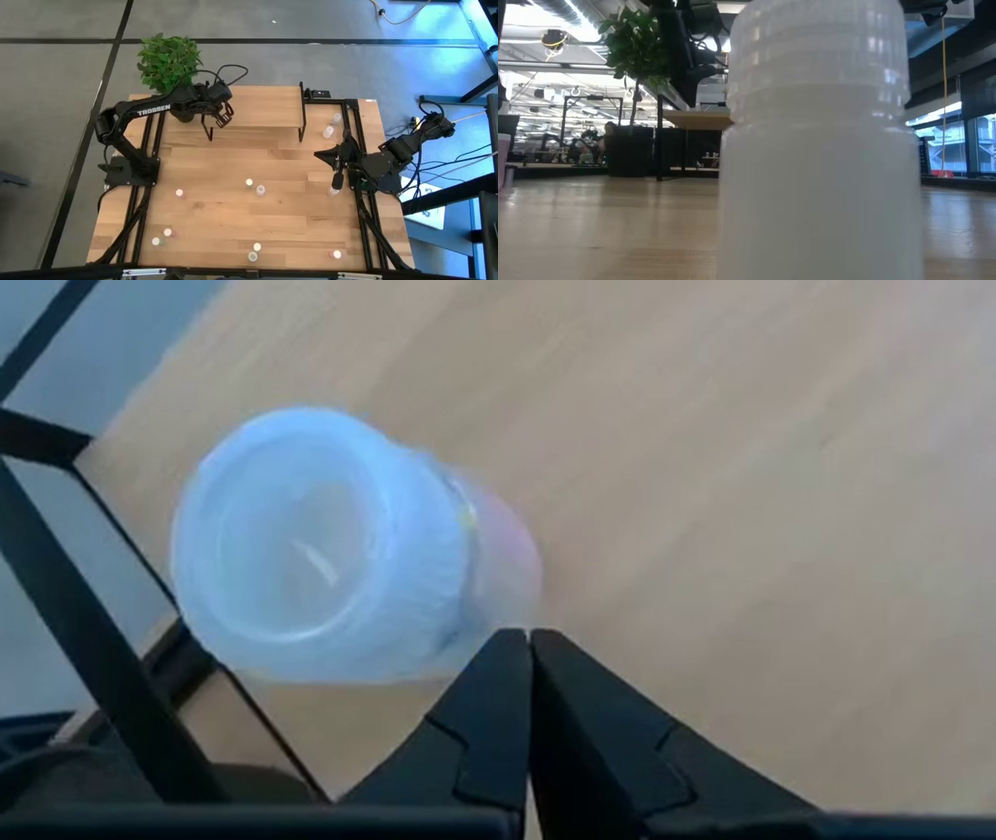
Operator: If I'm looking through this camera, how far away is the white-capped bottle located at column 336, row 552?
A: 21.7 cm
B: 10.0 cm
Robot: B: 10.0 cm
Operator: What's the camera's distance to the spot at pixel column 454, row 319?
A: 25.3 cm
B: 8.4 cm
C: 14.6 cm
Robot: C: 14.6 cm
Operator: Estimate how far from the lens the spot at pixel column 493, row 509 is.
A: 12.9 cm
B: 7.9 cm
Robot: A: 12.9 cm
